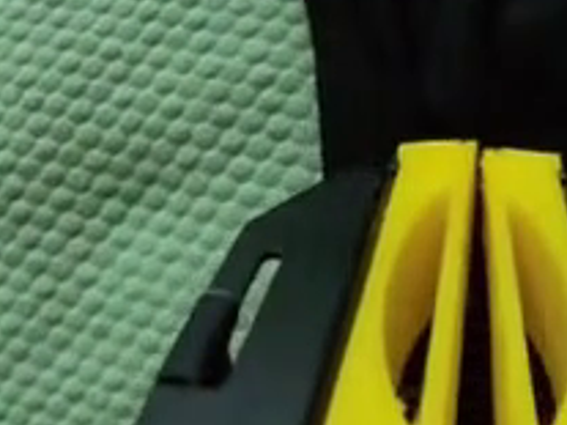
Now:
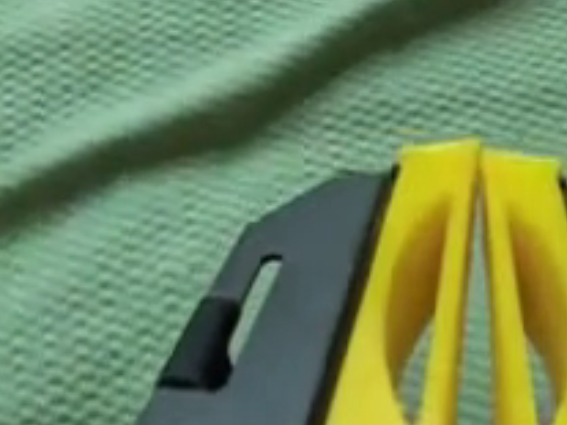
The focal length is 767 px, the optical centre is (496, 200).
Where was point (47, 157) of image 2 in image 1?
out of view
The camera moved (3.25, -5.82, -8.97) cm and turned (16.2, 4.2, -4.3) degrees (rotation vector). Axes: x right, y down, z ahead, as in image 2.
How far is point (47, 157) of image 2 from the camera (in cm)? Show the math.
In image 1: out of view, so can't triangulate
Estimated depth ~ 31.7 cm
